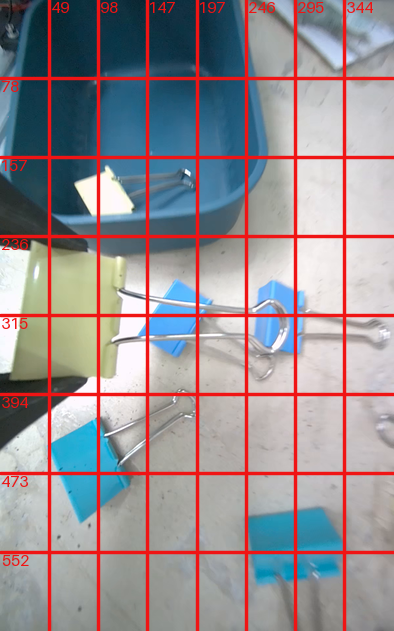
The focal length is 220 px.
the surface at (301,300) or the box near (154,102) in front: The surface at (301,300)
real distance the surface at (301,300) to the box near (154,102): 0.256m
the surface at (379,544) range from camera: 0.149m
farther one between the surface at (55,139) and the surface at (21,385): The surface at (55,139)
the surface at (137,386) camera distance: 0.177m
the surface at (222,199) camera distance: 0.136m
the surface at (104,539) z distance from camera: 0.155m
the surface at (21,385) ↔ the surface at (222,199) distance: 0.133m
